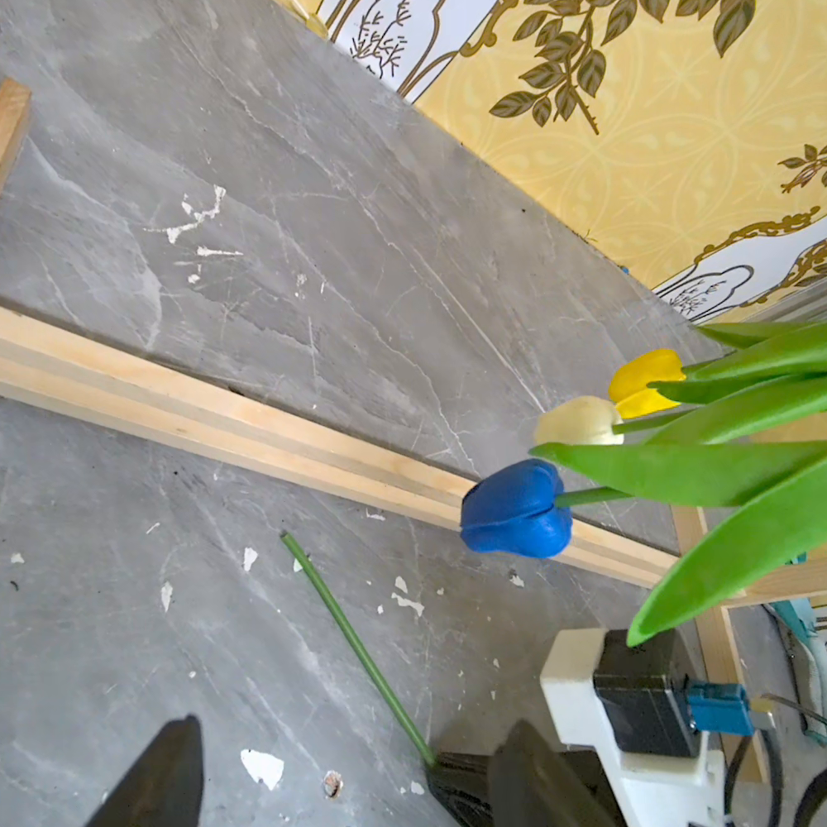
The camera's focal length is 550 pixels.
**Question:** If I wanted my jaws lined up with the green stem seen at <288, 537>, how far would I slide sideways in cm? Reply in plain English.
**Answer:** About 2.6 centimeters to the left, I think.

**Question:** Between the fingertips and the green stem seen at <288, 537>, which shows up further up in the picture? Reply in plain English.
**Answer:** The green stem seen at <288, 537> is further up in the picture.

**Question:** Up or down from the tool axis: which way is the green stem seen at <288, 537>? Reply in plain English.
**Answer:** In the tool frame, the vertical direction toward the green stem seen at <288, 537> is down.

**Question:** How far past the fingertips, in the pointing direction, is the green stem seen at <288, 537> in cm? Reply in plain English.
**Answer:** The green stem seen at <288, 537> is 17.1 centimeters ahead.

